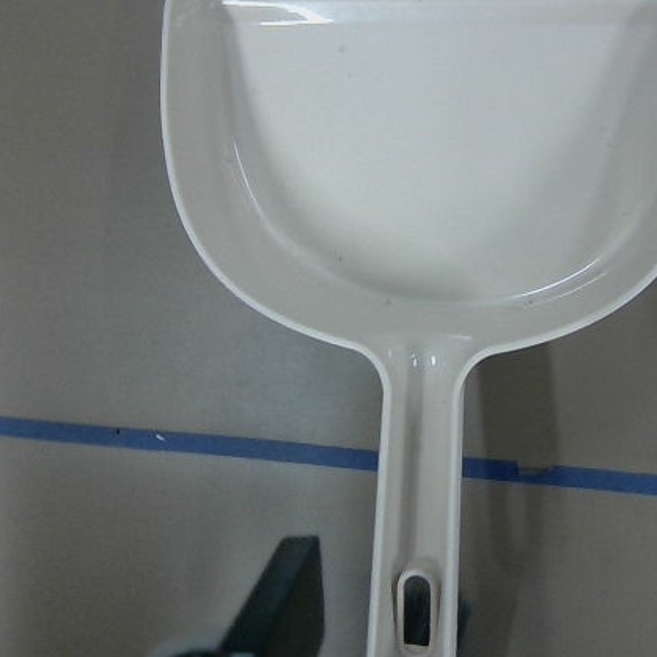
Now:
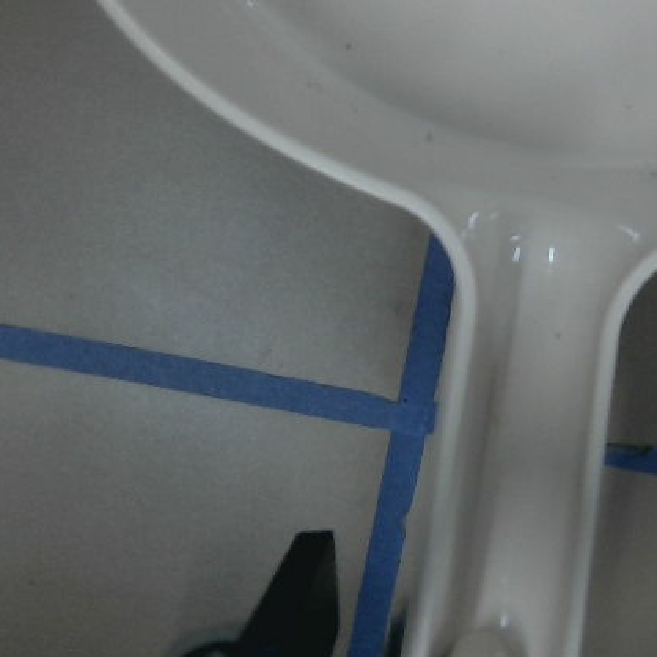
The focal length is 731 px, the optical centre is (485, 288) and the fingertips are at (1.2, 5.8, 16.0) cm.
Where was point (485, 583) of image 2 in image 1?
[417, 536]
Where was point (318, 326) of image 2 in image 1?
[342, 414]
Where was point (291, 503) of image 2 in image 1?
[339, 525]
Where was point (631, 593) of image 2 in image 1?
[552, 566]
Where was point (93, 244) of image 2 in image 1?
[214, 380]
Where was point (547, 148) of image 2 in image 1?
[453, 299]
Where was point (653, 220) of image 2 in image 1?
[485, 338]
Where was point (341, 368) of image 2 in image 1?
[358, 438]
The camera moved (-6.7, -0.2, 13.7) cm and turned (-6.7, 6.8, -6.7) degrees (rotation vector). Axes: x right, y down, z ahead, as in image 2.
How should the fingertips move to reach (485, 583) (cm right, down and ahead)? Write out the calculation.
Same point in image 1: (417, 536)
Lens distortion: small
Corrected for the turn = (417, 536) rotated by (6.7, -6.8, 6.7) degrees = (308, 434)
Shift in x = 308 - 485 = -177 px
Pixels from centre = 308 - 485 = -177 px
Depth = (focal length * move right - pixels from centre * move ahead) / shift = (731 * (-6.7) - (-177) * 13.7) / (-177) = (-4897.7 - (-2424.9)) / (-177) = -2472.8 / (-177) = 14.0 cm
Right of the camera = (x - centre x) * depth / focal length = (485 - 485) * 14.0 / 731 = 0.0 cm
Down from the camera = (y - centre y) * depth / focal length = (583 - 288) * 14.0 / 731 = 5.6 cm
Offset = (right, down, depth) - fingertips = (0.0, 5.6, 14.0) - (1.2, 5.8, 16.0) = (-1.2, -0.2, -2.0) cm
Between the fingers? yes
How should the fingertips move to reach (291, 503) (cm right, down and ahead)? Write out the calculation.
Same point in image 1: (339, 525)
Lens distortion: small
Corrected for the turn = (339, 525) rotated by (6.7, -6.8, 6.7) degrees = (230, 416)
Shift in y = 416 - 503 = -87 px
Pixels from centre = 416 - 288 = 128 px
Depth = (focal length * move down - pixels from centre * move ahead) / shift = (731 * (-0.2) - 128 * 13.7) / (-87) = (-146.2 - 1753.6) / (-87) = -1899.8 / (-87) = 21.8 cm
Right of the camera = (x - centre x) * depth / focal length = (291 - 485) * 21.8 / 731 = -5.8 cm
Down from the camera = (y - centre y) * depth / focal length = (503 - 288) * 21.8 / 731 = 6.4 cm
Offset = (right, down, depth) - fingertips = (-5.8, 6.4, 21.8) - (1.2, 5.8, 16.0) = (-7.0, 0.6, 5.8) cm
Between the fingers? no
